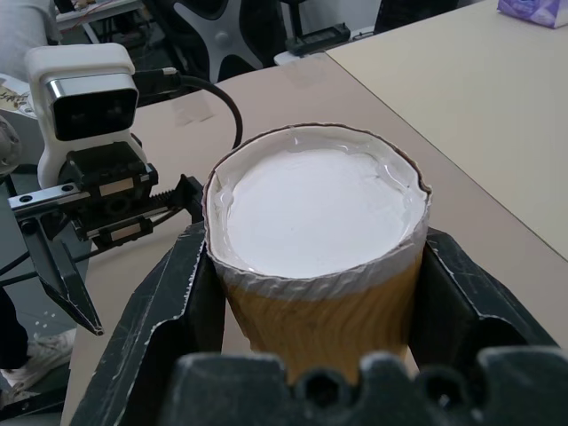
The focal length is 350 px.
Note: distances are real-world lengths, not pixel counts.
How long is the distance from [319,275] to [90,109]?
16.1 centimetres

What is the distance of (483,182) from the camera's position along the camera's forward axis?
1.055 feet

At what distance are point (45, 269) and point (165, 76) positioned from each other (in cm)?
11.5

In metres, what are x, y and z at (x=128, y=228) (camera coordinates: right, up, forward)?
(-0.093, -0.011, 0.216)

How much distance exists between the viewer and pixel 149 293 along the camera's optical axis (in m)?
0.07

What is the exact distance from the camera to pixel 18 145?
0.25 metres

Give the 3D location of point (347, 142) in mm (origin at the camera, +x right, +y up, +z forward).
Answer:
(19, 19, 96)

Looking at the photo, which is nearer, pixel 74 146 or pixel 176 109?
pixel 74 146

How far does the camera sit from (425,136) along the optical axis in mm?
389

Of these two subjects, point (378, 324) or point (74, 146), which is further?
point (74, 146)

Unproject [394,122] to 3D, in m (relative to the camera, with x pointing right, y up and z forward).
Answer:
(0.140, 0.108, 0.424)

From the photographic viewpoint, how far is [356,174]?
0.291 ft

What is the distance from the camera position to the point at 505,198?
30.3cm

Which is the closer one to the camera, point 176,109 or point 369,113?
point 369,113

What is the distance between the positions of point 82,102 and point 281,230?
141 millimetres

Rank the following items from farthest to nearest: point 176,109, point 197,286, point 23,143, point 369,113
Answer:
point 176,109 > point 369,113 > point 23,143 > point 197,286

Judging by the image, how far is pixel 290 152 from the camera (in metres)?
0.10

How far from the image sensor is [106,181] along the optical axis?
0.19 meters

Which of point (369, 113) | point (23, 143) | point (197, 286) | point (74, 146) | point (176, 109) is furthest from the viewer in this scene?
point (176, 109)

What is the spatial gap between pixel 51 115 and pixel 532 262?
32.1cm

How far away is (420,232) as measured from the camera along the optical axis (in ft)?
0.23

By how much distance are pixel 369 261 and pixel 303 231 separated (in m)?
0.02

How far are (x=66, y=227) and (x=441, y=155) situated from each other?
0.34 m
